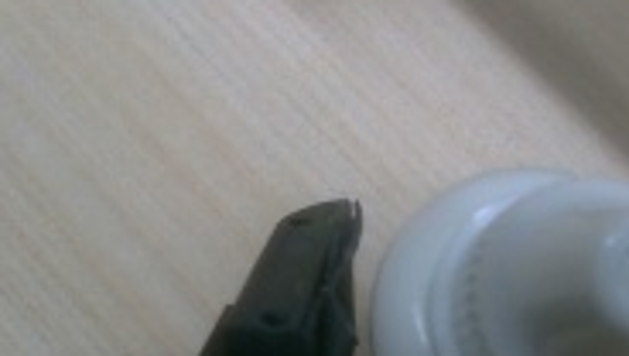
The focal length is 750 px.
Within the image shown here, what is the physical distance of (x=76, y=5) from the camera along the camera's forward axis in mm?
137

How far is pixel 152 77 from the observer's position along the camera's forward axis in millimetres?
133

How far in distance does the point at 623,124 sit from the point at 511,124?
0.064ft

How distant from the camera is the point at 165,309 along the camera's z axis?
123 millimetres

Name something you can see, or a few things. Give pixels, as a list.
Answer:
- small white bottle [534, 320]

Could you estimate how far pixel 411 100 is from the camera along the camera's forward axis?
127 millimetres

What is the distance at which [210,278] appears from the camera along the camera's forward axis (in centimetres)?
12.4

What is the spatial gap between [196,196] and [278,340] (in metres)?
0.060

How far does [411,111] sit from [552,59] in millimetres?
26

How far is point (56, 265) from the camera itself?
12.7cm

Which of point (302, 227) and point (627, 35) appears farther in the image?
point (627, 35)

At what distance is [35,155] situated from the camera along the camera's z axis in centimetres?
13.2

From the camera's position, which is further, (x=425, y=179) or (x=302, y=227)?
(x=425, y=179)

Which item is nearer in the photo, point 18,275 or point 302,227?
point 302,227

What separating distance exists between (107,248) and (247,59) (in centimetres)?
3.9

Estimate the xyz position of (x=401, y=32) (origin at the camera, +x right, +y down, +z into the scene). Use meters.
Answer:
(0.016, -0.025, 0.130)

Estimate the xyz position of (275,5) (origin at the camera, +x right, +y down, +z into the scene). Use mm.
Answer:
(-6, -30, 133)

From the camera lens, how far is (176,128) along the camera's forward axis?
0.426 feet
